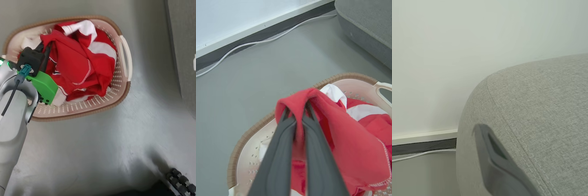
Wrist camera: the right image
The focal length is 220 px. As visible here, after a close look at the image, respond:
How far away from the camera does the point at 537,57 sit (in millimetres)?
529

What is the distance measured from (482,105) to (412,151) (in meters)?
0.342

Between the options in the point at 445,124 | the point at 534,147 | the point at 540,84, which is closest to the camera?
the point at 534,147

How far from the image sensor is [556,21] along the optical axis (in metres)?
0.494

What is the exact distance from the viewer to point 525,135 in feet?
0.742

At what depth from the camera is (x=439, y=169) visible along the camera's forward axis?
1.707 ft

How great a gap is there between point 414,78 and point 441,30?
0.384ft

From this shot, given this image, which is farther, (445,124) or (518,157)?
(445,124)

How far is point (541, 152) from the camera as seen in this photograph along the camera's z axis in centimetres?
20.7

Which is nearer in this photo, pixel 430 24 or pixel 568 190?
pixel 568 190

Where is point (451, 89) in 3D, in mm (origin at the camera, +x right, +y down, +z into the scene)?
(-87, -19, 507)

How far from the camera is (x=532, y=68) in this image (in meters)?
0.323

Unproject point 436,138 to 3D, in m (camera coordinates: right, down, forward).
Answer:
(-0.134, 0.105, 0.550)

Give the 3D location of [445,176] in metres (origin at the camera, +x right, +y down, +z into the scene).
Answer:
(-0.102, 0.189, 0.505)

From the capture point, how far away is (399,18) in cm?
38.4

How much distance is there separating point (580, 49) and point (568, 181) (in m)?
0.423

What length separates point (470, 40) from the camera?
0.456 meters

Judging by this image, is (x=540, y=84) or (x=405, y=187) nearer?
(x=540, y=84)

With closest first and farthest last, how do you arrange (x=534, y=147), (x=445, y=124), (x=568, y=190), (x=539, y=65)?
1. (x=568, y=190)
2. (x=534, y=147)
3. (x=539, y=65)
4. (x=445, y=124)

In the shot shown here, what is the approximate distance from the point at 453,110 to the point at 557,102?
333 millimetres

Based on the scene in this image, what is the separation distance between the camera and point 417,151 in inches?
21.74

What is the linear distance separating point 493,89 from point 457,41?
0.193 meters

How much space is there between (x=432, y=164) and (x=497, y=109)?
1.105 feet
